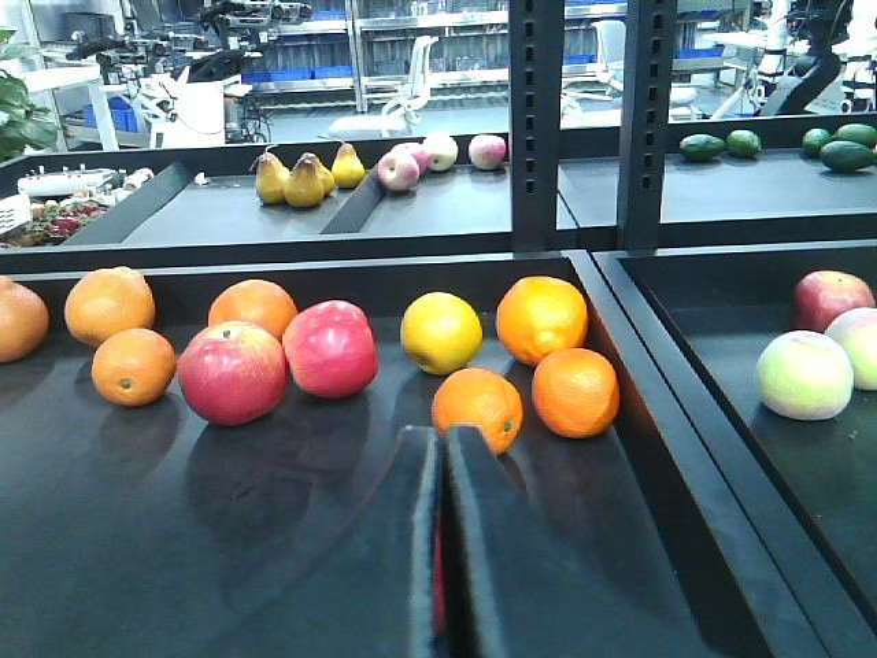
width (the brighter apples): 91 millimetres
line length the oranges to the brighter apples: 217 millimetres
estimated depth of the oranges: 530 millimetres
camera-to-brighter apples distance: 589 millimetres
